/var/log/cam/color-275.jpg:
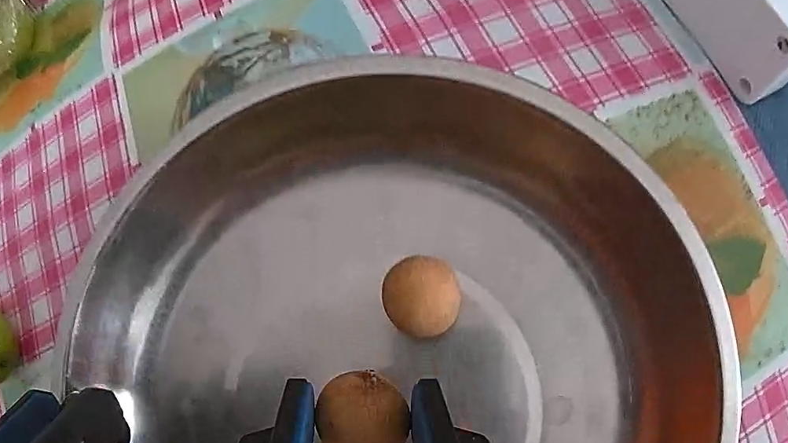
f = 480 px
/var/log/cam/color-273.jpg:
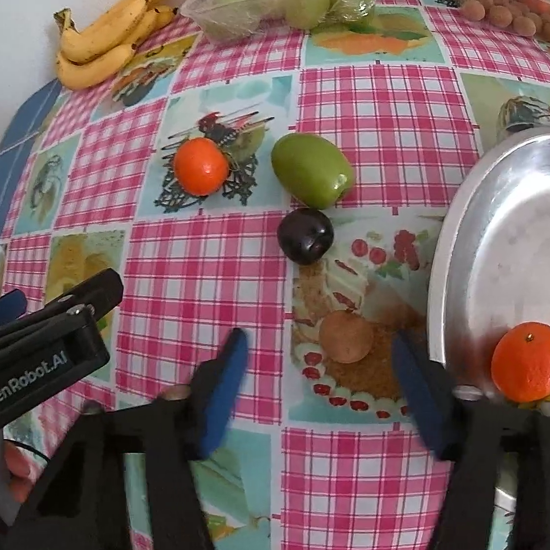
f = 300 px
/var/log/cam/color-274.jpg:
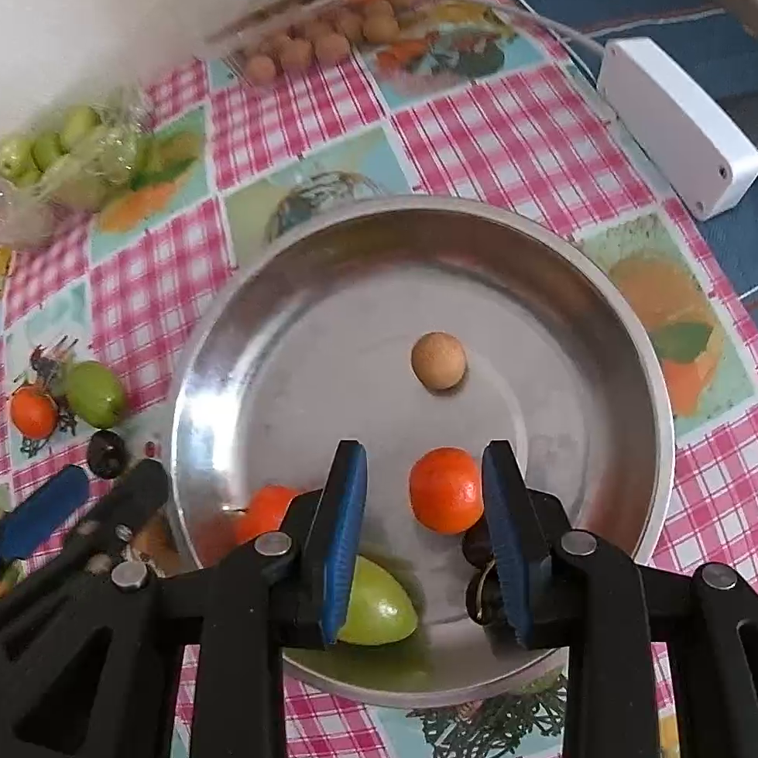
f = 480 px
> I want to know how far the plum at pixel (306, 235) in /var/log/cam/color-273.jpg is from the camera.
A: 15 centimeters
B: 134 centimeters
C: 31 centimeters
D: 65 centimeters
A
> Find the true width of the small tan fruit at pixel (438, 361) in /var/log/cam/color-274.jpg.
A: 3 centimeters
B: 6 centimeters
A
